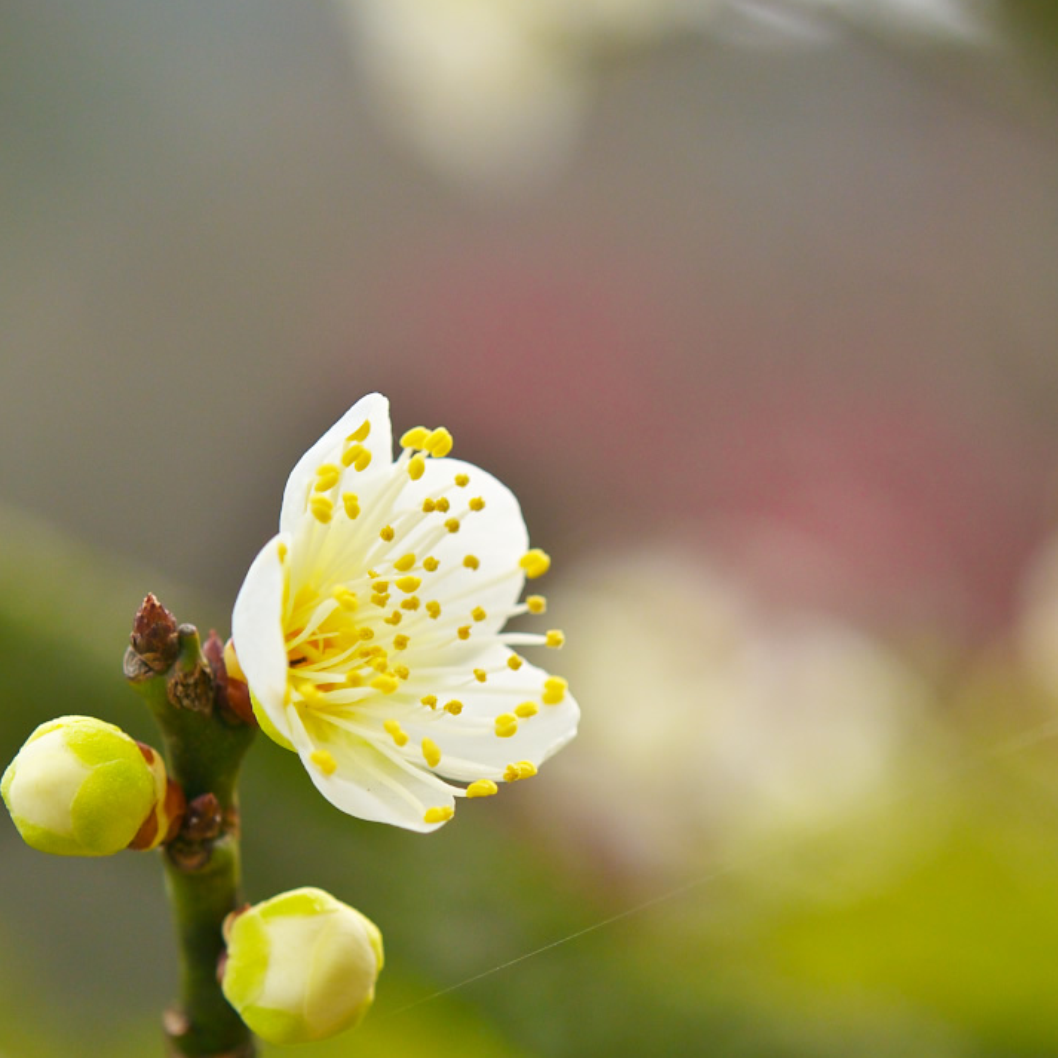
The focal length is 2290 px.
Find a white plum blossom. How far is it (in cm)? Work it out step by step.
Location: (401, 626)
Endpoints: (355, 405), (438, 824)
Apparent span = sqrt((438 - 355)^2 + (824 - 405)^2) = 427 px
Real span ≈ 2.4 cm
Depth = focal length * real span / apparent span = 2290 * 2.4 / 427 = 12.9 cm
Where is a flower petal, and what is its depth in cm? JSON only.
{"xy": [263, 632], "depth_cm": 11.6}
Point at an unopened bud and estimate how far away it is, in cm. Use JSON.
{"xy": [89, 790], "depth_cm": 11.8}
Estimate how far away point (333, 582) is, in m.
0.13
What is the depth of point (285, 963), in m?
0.12
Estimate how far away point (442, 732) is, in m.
0.13
